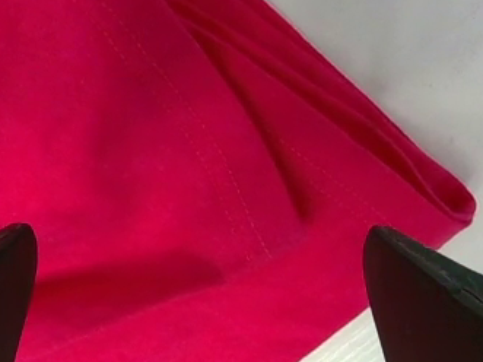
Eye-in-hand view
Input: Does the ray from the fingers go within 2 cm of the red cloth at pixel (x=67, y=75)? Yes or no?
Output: no
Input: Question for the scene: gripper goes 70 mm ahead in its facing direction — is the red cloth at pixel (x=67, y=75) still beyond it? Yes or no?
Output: no
